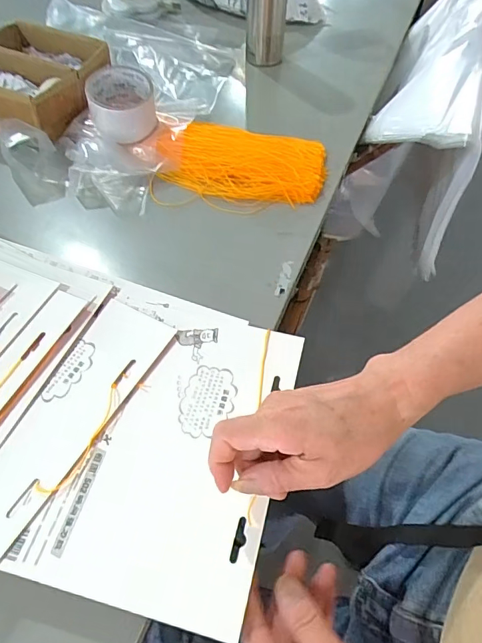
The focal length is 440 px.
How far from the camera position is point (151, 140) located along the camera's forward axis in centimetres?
57.2

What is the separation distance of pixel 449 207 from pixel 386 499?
0.395m

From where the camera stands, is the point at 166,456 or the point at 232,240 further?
the point at 232,240

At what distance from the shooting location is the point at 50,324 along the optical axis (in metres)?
0.396

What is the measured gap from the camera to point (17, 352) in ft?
1.248

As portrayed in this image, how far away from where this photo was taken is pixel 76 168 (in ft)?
1.775

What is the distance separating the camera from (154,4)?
2.781 ft

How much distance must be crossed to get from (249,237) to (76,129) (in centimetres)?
29.0

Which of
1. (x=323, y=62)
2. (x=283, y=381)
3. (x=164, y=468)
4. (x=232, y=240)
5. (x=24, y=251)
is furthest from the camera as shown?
(x=323, y=62)

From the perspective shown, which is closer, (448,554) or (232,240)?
(448,554)

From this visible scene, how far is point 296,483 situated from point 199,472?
3.45 inches

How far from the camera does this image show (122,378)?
14.83 inches

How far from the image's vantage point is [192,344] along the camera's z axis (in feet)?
1.309

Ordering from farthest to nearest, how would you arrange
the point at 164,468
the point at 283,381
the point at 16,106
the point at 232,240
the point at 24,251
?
the point at 16,106 > the point at 232,240 > the point at 24,251 > the point at 283,381 > the point at 164,468

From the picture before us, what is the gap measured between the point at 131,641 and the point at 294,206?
0.458 m

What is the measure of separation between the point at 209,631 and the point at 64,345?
0.819 ft

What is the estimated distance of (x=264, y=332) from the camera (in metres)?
0.406

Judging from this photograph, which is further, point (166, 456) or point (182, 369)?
point (182, 369)

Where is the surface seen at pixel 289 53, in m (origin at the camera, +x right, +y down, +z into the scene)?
(0.089, -0.486, 0.795)

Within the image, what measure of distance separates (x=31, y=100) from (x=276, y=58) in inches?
16.13

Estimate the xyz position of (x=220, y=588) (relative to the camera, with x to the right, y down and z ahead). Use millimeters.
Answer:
(-14, 181, 297)

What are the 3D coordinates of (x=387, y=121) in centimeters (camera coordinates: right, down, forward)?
(20.2, -27.7, 60.7)

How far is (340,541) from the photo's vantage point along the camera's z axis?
48.2 centimetres
